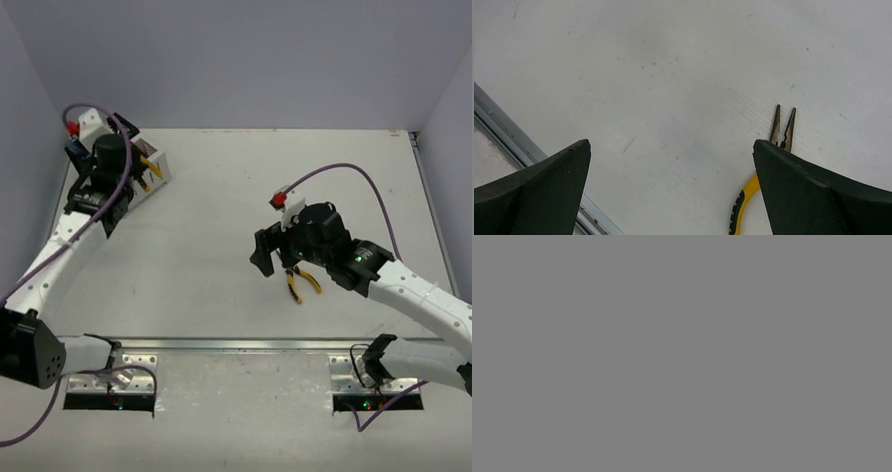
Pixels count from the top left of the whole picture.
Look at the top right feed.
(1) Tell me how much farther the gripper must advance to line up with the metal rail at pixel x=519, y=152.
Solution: 119 millimeters
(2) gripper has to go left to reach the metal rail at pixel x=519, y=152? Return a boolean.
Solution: true
